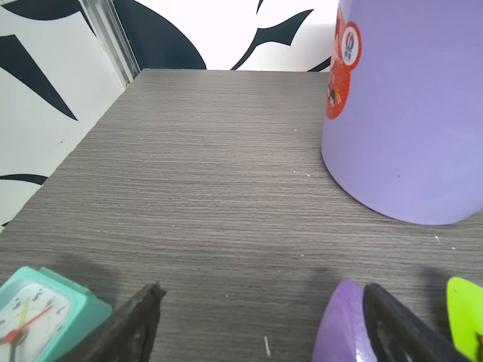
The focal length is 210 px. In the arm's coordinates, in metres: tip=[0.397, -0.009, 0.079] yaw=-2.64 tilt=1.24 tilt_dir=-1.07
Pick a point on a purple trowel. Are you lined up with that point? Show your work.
Purple trowel: at (343, 353)
Going straight down, the gripper lands at: (258, 326)
Gap right in the image ≈ 0.043 m
Gap up in the image ≈ -0.015 m
Image right, in the arm's axes = (cos(yaw), sin(yaw)) = (cos(-2.64), sin(-2.64)) = (-0.877, -0.481)
Image up, in the arm's axes = (-sin(yaw), cos(yaw)) = (0.481, -0.877)
Move = gap right · image right + gap up · image up = 0.043 · (-0.877, -0.481) + (-0.015) · (0.481, -0.877) = (-0.045, -0.008) m
Goal = tip + move = (0.397, -0.009) + (-0.045, -0.008) = (0.352, -0.017) m
Length of the move = √((-0.045)² + (-0.008)²) = 0.046 m
Lined up (within 0.02 m)? 0.046 ≥ 0.02, so no
